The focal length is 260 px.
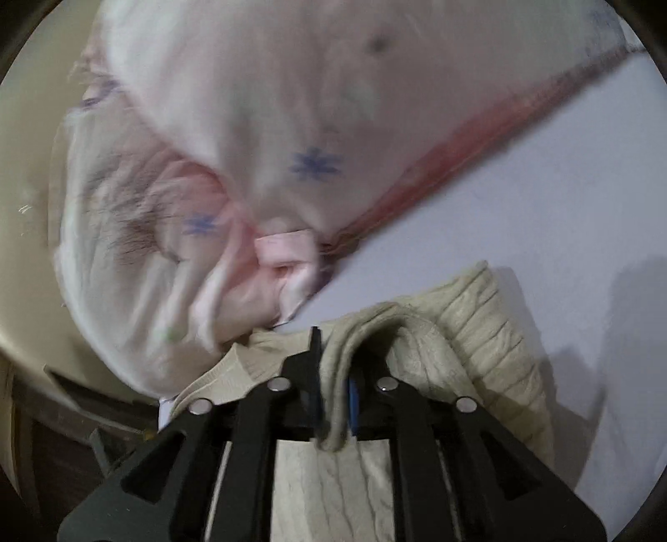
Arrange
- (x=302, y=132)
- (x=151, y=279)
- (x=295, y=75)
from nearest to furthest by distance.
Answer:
1. (x=295, y=75)
2. (x=302, y=132)
3. (x=151, y=279)

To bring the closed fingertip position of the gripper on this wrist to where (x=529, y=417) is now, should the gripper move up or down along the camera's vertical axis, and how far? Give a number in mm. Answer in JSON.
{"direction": "down", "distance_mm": 19}

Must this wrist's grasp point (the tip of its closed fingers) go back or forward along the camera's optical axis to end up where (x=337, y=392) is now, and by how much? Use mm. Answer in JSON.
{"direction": "back", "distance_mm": 41}

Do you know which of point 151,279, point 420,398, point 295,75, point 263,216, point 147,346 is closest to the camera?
point 420,398

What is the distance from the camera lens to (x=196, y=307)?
215mm

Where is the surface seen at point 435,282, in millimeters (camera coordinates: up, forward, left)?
(-4, 127, -55)

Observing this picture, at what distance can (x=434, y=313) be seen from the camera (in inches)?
4.43

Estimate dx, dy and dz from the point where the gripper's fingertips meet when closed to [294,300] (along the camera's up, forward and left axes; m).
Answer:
(0.015, 0.073, 0.030)

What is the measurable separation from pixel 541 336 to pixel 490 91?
12.8cm

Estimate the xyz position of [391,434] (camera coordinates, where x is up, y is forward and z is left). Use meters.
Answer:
(-0.051, 0.069, -0.019)

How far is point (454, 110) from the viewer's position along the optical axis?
0.107 metres

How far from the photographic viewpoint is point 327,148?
123 mm

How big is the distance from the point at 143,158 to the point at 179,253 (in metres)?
0.095

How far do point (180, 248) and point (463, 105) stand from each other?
233 millimetres

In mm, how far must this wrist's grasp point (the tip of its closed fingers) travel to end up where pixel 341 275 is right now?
65

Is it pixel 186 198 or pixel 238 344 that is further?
pixel 238 344

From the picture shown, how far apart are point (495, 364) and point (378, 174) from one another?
0.117m

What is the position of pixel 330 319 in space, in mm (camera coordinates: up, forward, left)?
(-31, 173, 1)

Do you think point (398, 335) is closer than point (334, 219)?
Yes

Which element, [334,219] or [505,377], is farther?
[334,219]

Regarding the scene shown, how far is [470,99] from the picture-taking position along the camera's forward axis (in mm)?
100

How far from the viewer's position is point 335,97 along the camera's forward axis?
0.101 meters

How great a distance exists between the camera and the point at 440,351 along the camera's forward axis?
0.094 metres

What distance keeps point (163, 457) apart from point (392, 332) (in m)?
0.097

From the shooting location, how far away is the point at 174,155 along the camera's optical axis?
174 millimetres

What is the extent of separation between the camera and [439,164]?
0.137 meters

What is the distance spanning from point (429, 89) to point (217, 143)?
0.385ft
